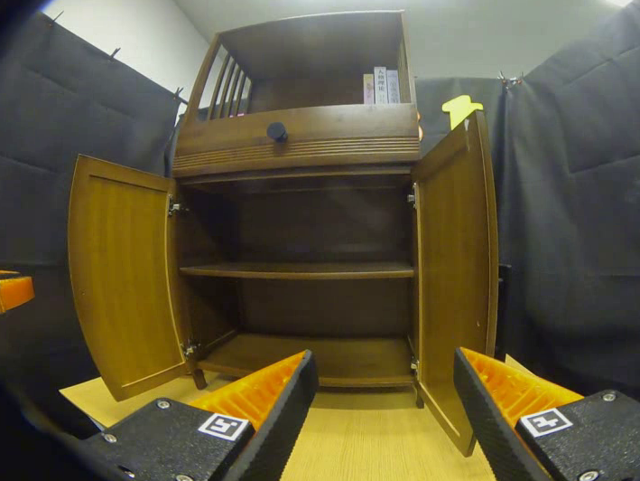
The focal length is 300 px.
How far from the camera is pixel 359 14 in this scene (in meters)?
0.60

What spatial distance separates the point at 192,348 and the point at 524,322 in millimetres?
1114

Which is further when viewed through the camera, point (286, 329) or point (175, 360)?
point (286, 329)

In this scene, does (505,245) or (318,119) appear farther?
(505,245)

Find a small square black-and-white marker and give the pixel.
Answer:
(225, 427)

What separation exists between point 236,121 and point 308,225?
0.45m

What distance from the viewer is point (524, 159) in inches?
37.32

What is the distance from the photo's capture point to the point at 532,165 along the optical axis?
2.972ft

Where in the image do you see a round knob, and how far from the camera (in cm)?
[277, 130], 53.5 cm

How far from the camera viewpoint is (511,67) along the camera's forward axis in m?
1.20

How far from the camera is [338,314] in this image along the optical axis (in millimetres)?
915

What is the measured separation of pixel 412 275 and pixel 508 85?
1436 mm

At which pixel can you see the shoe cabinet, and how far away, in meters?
(295, 252), 0.928 meters

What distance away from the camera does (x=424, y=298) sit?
499 millimetres

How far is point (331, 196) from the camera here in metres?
0.91

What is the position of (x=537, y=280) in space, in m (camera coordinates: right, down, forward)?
(0.781, 0.186, 0.834)

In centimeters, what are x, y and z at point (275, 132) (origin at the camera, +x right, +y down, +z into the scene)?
(-9.6, -23.7, 53.5)

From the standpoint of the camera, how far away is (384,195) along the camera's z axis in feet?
2.90

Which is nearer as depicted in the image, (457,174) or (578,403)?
(578,403)

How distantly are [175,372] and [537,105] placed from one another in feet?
5.34
